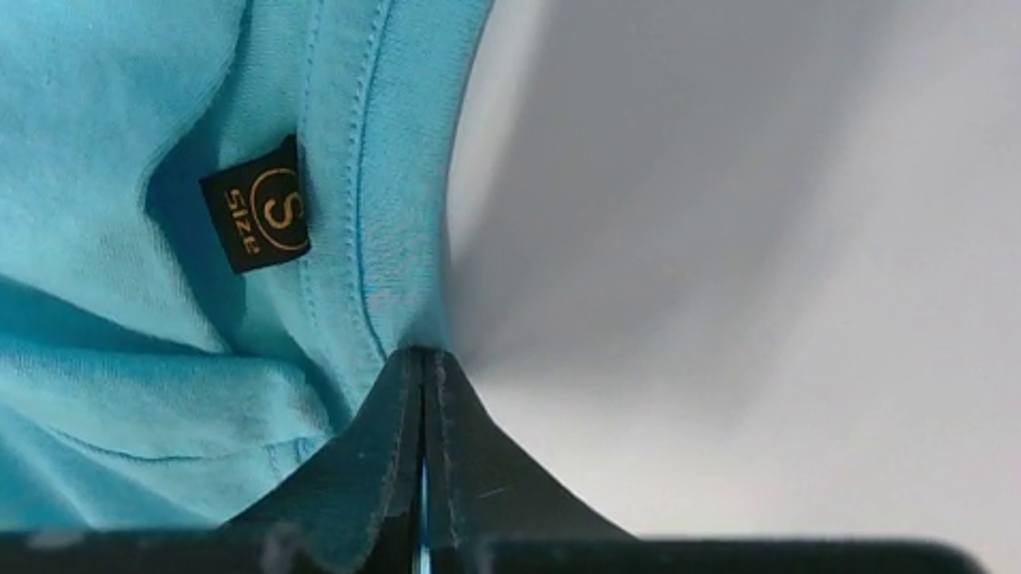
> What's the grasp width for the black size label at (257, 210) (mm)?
Maybe 14mm.
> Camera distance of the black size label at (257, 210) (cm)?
About 12.5cm from the camera.
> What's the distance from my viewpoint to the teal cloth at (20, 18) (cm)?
Maybe 11.1cm.
